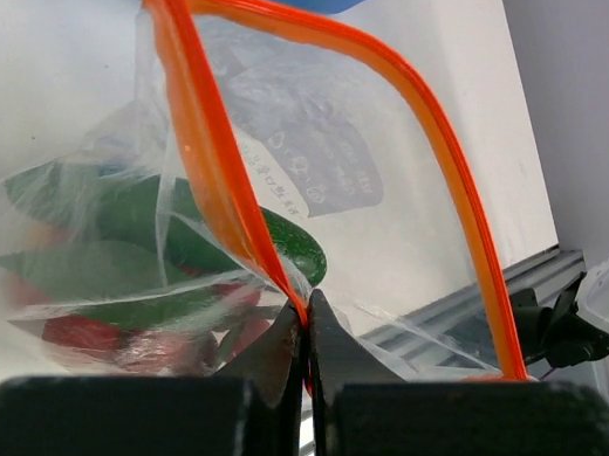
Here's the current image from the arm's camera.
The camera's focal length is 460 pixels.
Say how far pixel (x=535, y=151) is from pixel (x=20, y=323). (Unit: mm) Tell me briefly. Estimated: 765 millimetres.
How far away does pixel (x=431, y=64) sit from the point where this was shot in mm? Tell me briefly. About 597 millimetres.
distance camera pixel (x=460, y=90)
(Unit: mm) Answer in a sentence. It's 634 millimetres away.
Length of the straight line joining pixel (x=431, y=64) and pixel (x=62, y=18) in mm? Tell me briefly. Approximately 439 millimetres.
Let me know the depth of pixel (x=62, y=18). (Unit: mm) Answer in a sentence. I'd say 326 millimetres.
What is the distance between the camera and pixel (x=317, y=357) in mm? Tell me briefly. Depth: 90 millimetres.
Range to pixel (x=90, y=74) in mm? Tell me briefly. Approximately 333 millimetres.
